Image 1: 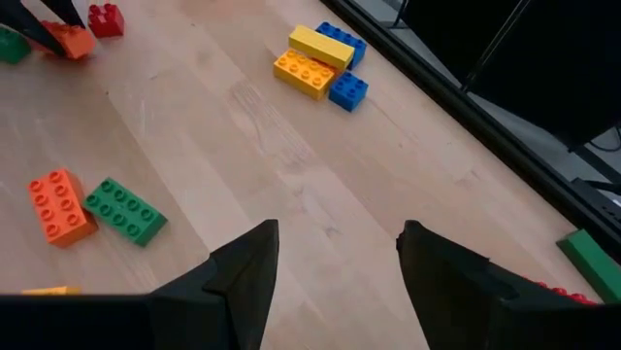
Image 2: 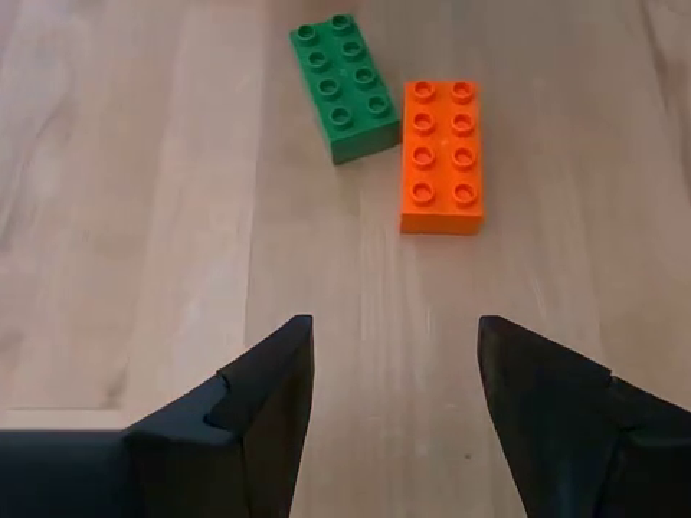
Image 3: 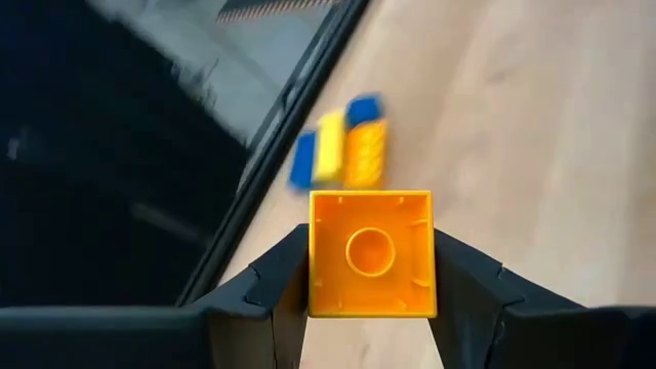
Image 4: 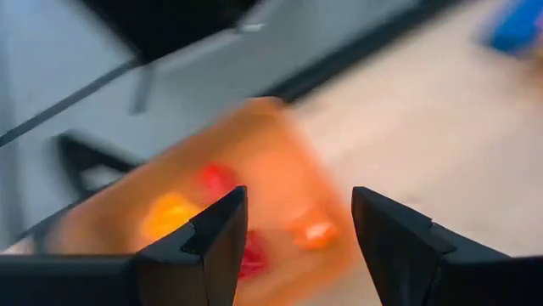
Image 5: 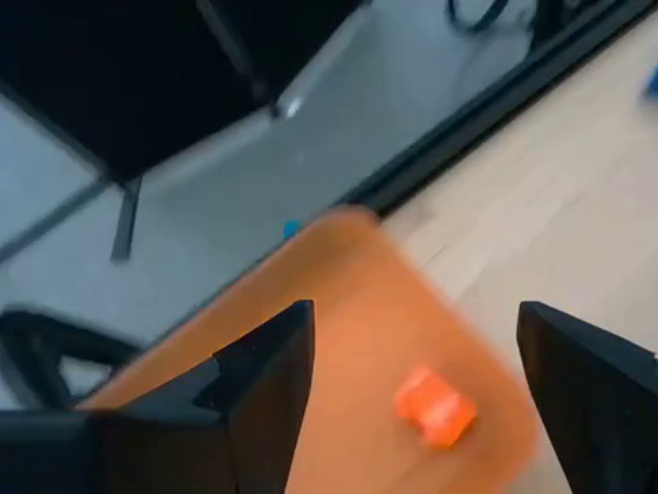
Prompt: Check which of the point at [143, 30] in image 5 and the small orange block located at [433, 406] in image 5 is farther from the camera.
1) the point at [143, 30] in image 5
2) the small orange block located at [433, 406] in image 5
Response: 1

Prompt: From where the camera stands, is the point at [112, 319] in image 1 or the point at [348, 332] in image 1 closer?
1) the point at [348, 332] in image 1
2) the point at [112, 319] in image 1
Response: 2

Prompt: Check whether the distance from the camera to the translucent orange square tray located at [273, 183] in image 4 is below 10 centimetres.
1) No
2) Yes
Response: 1

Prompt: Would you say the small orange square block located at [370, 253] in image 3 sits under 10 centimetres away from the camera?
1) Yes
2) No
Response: 1

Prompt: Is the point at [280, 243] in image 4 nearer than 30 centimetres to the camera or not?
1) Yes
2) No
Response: 1

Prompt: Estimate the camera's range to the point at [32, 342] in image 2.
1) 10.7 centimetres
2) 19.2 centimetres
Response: 2

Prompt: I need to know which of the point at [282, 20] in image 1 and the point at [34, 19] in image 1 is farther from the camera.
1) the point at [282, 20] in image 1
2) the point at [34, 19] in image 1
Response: 1

